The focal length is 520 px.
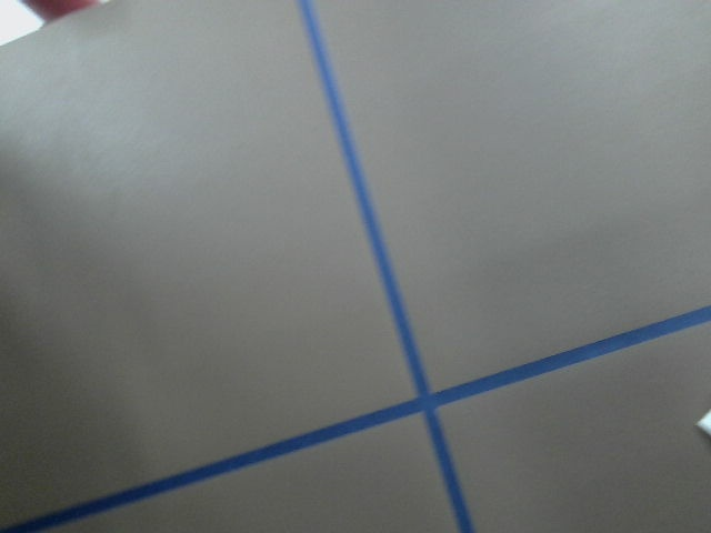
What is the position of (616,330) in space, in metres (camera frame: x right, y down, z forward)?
(0.181, 0.042, 0.360)

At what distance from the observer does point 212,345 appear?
0.396 meters

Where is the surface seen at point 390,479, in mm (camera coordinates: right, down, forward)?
(24, 149, 368)

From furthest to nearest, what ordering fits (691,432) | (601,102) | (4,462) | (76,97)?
1. (76,97)
2. (4,462)
3. (601,102)
4. (691,432)

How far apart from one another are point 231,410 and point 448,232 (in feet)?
0.688

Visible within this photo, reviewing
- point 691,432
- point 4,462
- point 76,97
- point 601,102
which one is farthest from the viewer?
point 76,97

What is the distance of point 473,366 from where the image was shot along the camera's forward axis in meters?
0.369

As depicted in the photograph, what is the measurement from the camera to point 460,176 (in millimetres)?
386

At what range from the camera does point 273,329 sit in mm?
391

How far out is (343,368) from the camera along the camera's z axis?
1.251 ft

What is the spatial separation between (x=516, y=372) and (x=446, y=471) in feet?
0.280

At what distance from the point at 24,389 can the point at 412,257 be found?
325 millimetres

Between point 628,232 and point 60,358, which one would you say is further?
point 60,358

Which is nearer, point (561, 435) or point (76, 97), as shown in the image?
point (561, 435)

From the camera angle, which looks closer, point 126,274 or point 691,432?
point 691,432

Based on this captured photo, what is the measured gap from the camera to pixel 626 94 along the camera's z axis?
377 millimetres

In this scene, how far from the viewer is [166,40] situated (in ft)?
1.412

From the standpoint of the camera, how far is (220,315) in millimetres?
398

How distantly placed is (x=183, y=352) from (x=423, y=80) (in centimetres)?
27.9

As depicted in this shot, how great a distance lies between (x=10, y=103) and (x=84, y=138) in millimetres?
80

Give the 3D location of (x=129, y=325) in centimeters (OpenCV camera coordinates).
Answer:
(-17.8, 4.4, 40.7)

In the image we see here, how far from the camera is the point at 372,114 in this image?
0.400 meters

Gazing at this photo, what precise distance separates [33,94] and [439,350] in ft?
1.317
